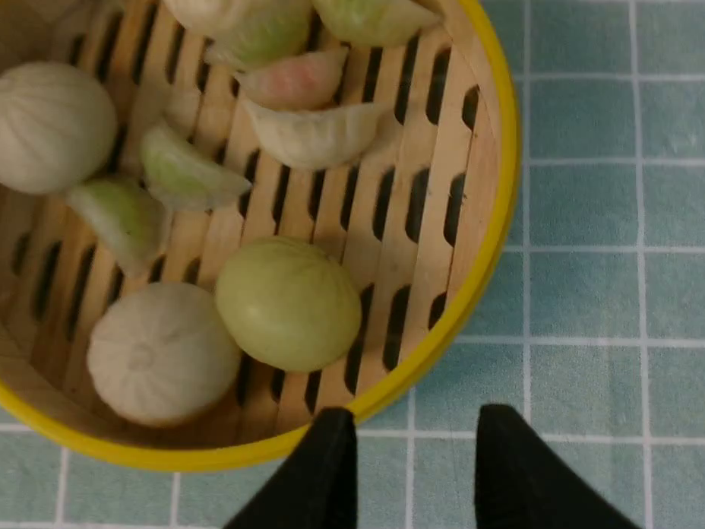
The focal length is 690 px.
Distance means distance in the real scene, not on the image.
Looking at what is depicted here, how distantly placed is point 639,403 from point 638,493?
0.117 ft

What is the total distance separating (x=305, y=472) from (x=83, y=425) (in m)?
0.182

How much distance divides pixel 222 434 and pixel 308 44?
0.160m

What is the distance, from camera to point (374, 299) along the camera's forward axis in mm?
265

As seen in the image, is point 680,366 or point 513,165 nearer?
point 513,165

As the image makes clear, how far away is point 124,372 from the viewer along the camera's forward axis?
24.0 centimetres

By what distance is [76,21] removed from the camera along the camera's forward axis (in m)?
0.307

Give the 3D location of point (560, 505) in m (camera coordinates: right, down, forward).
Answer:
(0.025, 0.029, 0.082)

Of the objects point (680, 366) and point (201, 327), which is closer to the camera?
point (201, 327)

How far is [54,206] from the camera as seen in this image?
11.42 inches

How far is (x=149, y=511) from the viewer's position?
28.8cm

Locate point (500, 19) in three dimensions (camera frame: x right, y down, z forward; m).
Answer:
(0.067, -0.111, 0.313)

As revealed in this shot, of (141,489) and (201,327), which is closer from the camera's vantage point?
(201,327)

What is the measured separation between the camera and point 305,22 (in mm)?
281

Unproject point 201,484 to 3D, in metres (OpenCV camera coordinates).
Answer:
(-0.062, 0.091, 0.288)

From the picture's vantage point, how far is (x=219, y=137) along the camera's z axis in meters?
0.287

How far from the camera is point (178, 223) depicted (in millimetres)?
281

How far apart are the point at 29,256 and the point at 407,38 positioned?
0.177 metres

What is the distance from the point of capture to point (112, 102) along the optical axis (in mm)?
281

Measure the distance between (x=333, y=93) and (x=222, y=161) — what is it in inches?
2.12
